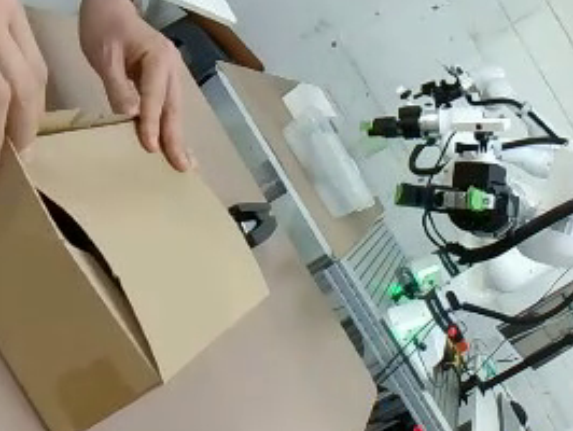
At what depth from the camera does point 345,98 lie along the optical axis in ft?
11.111

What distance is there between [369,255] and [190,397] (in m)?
1.686

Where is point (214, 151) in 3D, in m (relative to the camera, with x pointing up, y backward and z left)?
(0.084, -1.017, 0.094)

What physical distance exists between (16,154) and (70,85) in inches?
13.15

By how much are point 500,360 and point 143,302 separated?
2.441 m

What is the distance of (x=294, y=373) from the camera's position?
843mm

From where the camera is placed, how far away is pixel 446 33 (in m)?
3.252

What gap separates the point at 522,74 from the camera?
321.1 centimetres

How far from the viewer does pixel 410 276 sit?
248.2cm

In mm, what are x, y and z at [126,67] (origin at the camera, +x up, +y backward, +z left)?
(121, -619, 130)

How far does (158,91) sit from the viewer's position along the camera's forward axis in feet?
1.943

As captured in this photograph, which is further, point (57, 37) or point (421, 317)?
point (421, 317)

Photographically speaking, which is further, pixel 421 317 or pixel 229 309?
pixel 421 317

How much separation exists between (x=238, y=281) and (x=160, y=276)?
4.53 inches

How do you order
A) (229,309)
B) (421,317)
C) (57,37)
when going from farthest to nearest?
(421,317)
(57,37)
(229,309)

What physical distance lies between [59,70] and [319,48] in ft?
8.960

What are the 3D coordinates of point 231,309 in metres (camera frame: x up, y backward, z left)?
(-0.066, -0.549, 0.039)

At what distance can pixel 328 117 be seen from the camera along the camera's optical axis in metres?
2.328

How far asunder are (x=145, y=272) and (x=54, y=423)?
0.352ft

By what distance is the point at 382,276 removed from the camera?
90.02 inches

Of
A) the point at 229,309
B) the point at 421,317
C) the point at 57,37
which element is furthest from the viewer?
the point at 421,317

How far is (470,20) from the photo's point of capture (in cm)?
322.1
